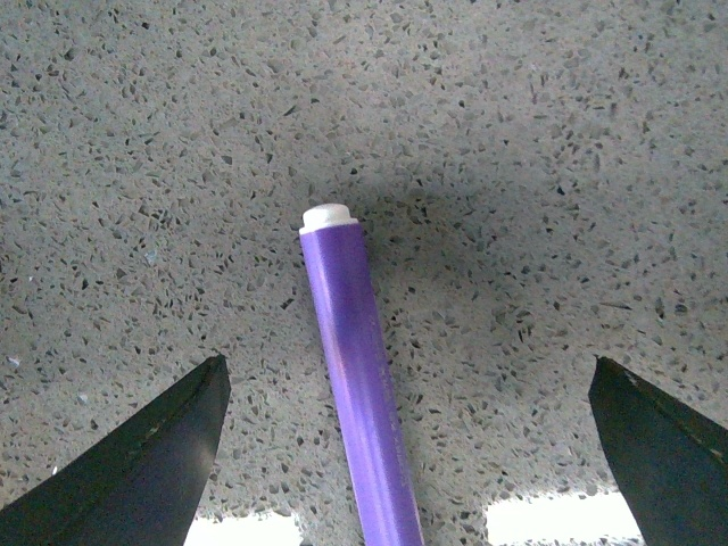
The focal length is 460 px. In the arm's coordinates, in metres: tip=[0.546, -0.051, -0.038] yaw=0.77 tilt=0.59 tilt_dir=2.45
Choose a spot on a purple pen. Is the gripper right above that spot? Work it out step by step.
Purple pen: pixel (332, 238)
Where the gripper would land: (400, 362)
Error right in the picture: about -0.017 m
Error up in the picture: about 0.032 m
Picture right, in the arm's axes = (cos(yaw), sin(yaw)) = (cos(0.77), sin(0.77)) = (0.718, 0.696)
Picture up, in the arm's axes = (-sin(yaw), cos(yaw)) = (-0.696, 0.718)
Move = error right * picture right + error up * picture up = -0.017 * (0.718, 0.696) + 0.032 * (-0.696, 0.718) = (-0.034, 0.011) m
Target = tip + move = (0.546, -0.051) + (-0.034, 0.011) = (0.512, -0.040) m
Distance to move = sqrt((-0.034)^2 + 0.011^2) = 0.036 m
Lined up (within 0.02 m)? 0.036 >= 0.02, so no
